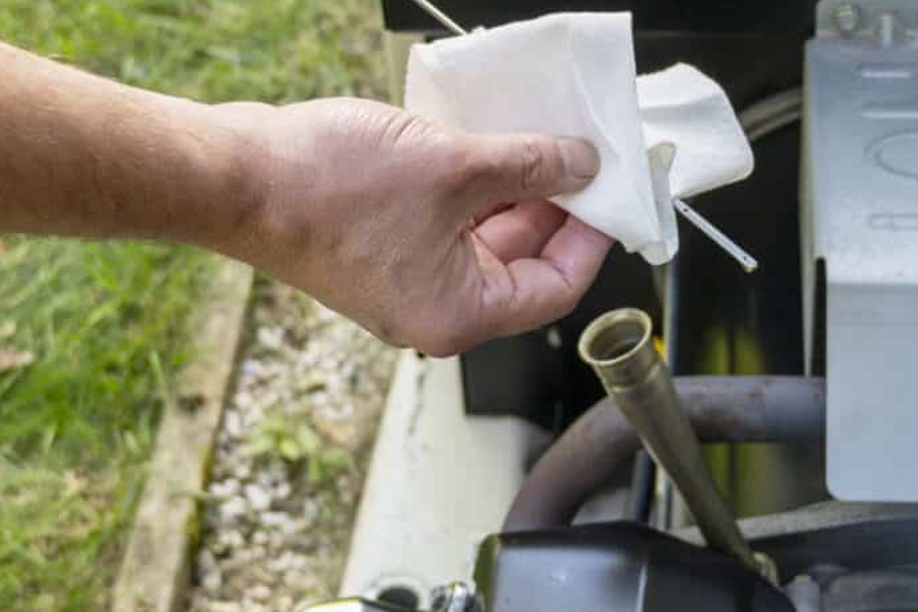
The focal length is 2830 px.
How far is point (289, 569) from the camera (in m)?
1.529
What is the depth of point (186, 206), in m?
0.944
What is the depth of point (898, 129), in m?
1.111
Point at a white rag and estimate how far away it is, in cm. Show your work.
Pixel: (590, 107)
Edges: (418, 44), (736, 181)
Apparent size = √((736 - 418)² + (181 - 44)²) = 346 px
Real size ≈ 12.4 cm
Distance from the camera = focal length · real size / apparent size = 2830 · 12.4 / 346 = 101.4 cm
